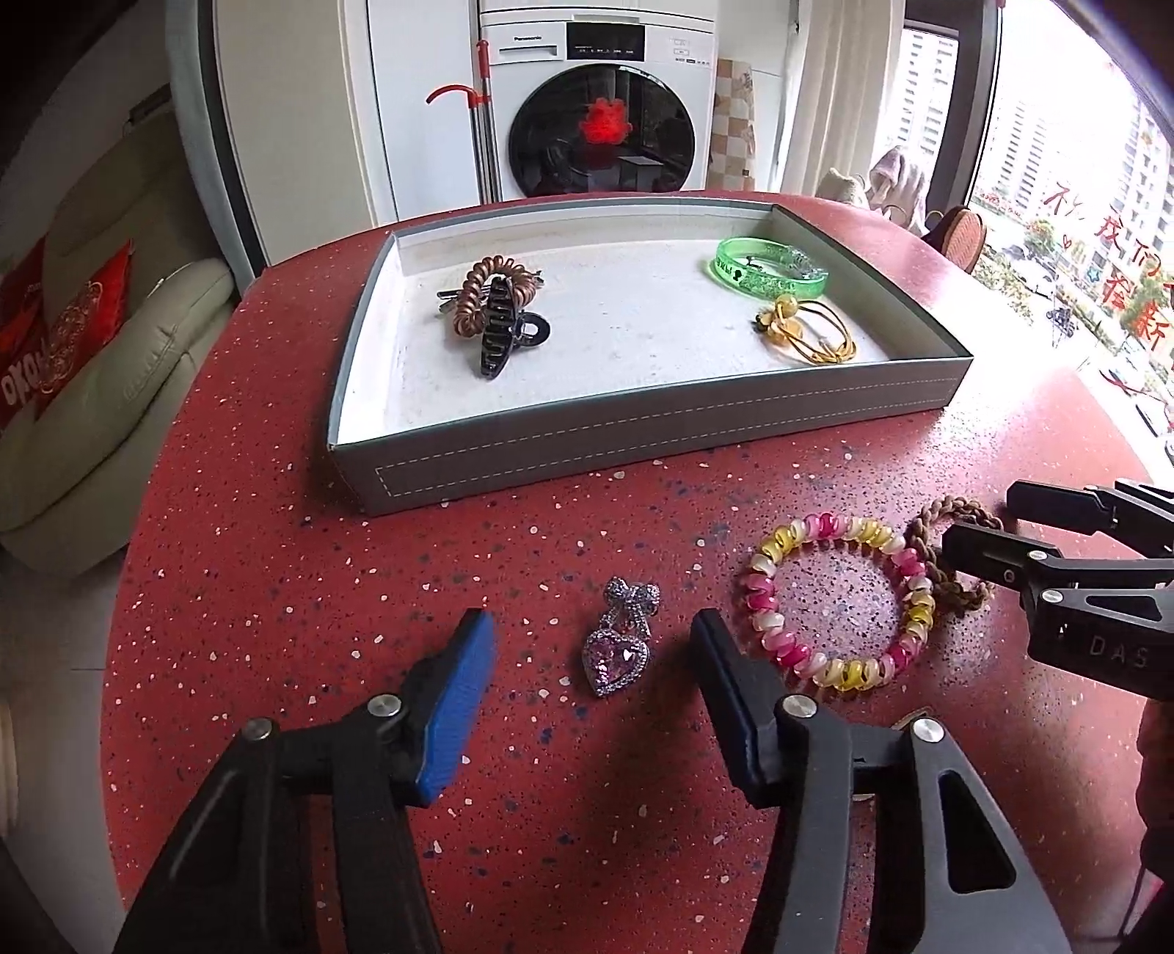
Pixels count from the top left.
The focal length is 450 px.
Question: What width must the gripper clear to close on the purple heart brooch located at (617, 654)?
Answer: approx. 1.6 centimetres

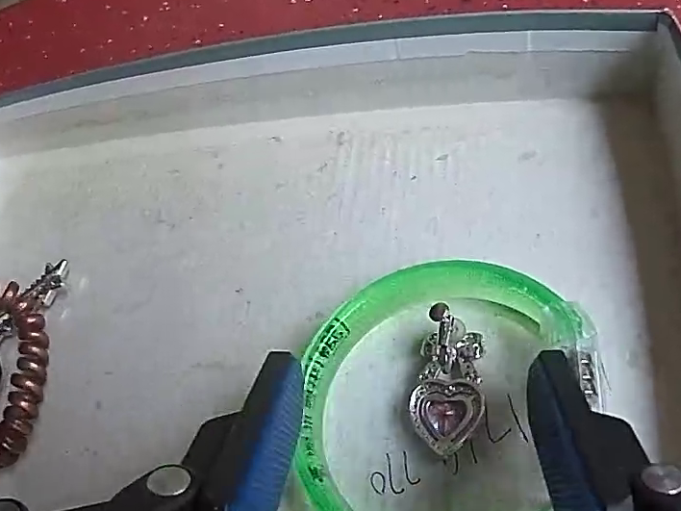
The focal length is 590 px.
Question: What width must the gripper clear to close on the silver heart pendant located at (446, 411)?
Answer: approx. 1.8 centimetres

